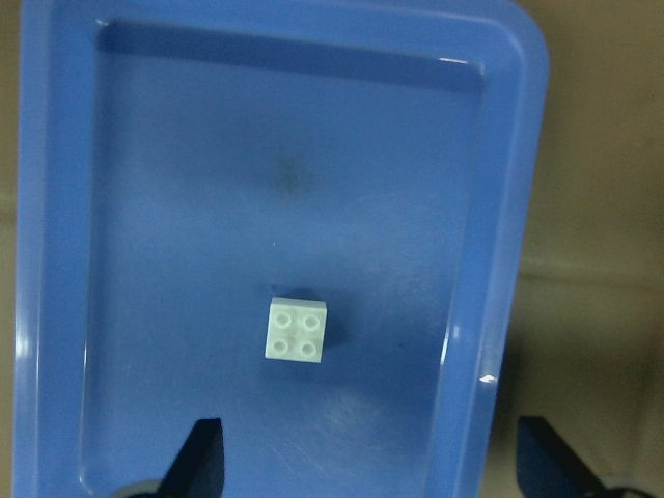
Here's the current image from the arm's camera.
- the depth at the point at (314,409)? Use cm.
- The point at (314,409) appears at a camera distance of 30.2 centimeters.
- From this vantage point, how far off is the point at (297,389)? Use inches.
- Seen from the camera, the point at (297,389) lies at a depth of 11.8 inches.
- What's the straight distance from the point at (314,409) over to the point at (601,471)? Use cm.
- The actual distance between the point at (314,409) and the point at (601,471) is close to 19.7 centimeters.
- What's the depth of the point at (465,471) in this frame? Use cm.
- Seen from the camera, the point at (465,471) lies at a depth of 28.2 centimeters.
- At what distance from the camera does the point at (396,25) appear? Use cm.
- From the lens, the point at (396,25) is about 25.9 centimeters away.
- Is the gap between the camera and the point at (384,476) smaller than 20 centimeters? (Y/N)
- N
